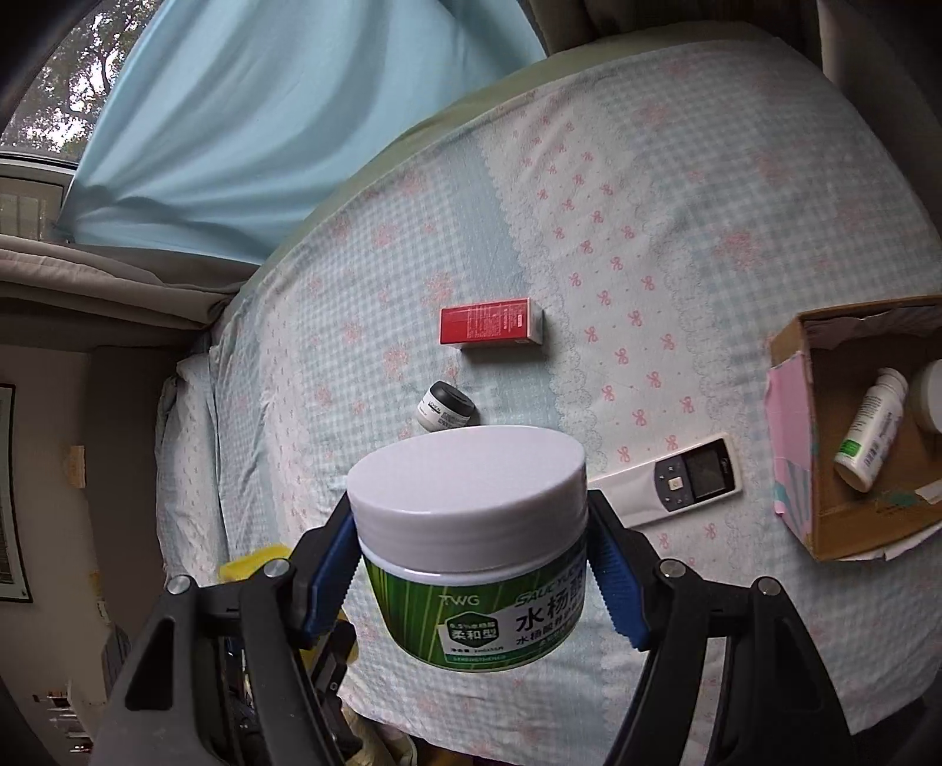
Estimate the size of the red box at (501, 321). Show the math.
True size ≈ 11.2 cm
Endpoints: (440, 323), (542, 320)
Size in the image = sqrt((542 - 440)^2 + (323 - 320)^2) = 102 px
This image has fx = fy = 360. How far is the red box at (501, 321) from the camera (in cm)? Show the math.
Depth = focal length * true size / size in the image = 360 * 11.2 / 102 = 39.5 cm
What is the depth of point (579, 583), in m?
0.090
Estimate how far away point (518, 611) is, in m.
0.077
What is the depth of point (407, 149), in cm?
49.5
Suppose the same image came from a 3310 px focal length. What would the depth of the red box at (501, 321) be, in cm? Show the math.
Depth = focal length * true size / size in the image = 3310 * 11.2 / 102 = 363.5 cm
